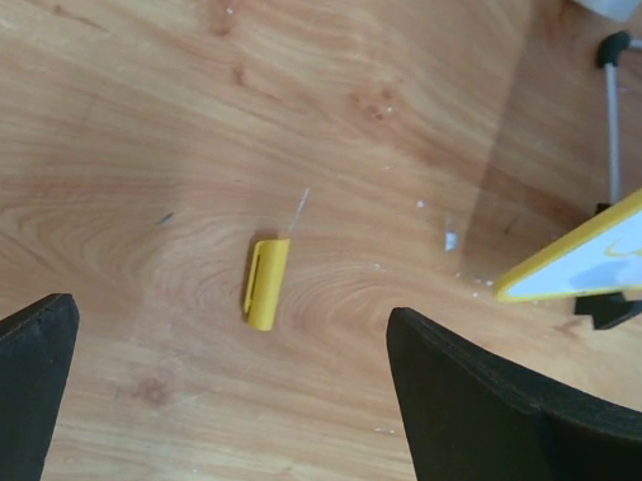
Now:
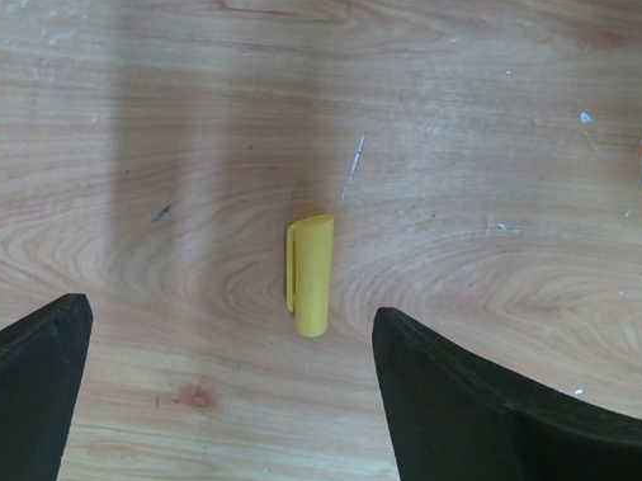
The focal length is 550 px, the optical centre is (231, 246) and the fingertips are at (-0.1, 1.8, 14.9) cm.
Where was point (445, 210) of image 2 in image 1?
[347, 249]
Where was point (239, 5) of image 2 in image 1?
[250, 85]
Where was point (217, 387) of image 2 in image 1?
[172, 382]
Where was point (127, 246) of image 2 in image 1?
[130, 242]
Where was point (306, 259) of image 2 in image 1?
[267, 270]
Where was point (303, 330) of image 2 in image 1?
[255, 330]
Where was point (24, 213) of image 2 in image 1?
[49, 198]
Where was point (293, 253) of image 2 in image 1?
[256, 265]
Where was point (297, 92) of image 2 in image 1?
[274, 150]
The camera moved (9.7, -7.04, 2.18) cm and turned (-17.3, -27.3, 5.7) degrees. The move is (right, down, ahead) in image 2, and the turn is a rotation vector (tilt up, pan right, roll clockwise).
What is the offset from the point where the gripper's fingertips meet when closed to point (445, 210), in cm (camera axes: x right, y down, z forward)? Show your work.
Same point in image 1: (347, 249)
Lens distortion: small
Without the rotation = (347, 249) rotated by (17.3, 27.3, -5.7) degrees = (689, 19)
Parallax in x = 689 - 445 = 244 px
Pixels from centre = 689 - 231 = 458 px
Depth = (focal length · move right - pixels from centre · move ahead) / parallax = (550 · 9.7 - 458 · 2.18) / 244 = (5335 - 998.44) / 244 = 4336.56 / 244 = 17.8 cm
Right of the camera = (x - centre x) · depth / focal length = (445 - 231) · 17.8 / 550 = 6.9 cm
Down from the camera = (y - centre y) · depth / focal length = (210 - 246) · 17.8 / 550 = -1.2 cm
From the fingertips = (right, down, depth) - fingertips = (6.9, -1.2, 17.8) - (-0.1, 1.8, 14.9) = (7.0, -3.0, 2.9) cm
Between the fingers? no
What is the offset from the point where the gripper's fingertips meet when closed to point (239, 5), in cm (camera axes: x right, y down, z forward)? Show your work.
Same point in image 1: (250, 85)
Lens distortion: small
Without the rotation = (250, 85) rotated by (17.3, 27.3, -5.7) degrees = (537, -184)
Parallax in x = 537 - 239 = 298 px
Pixels from centre = 537 - 231 = 306 px
Depth = (focal length · move right - pixels from centre · move ahead) / parallax = (550 · 9.7 - 306 · 2.18) / 298 = (5335 - 667.08) / 298 = 4667.92 / 298 = 15.7 cm
Right of the camera = (x - centre x) · depth / focal length = (239 - 231) · 15.7 / 550 = 0.2 cm
Down from the camera = (y - centre y) · depth / focal length = (5 - 246) · 15.7 / 550 = -6.9 cm
From the fingertips = (right, down, depth) - fingertips = (0.2, -6.9, 15.7) - (-0.1, 1.8, 14.9) = (0.3, -8.7, 0.8) cm
Between the fingers? no
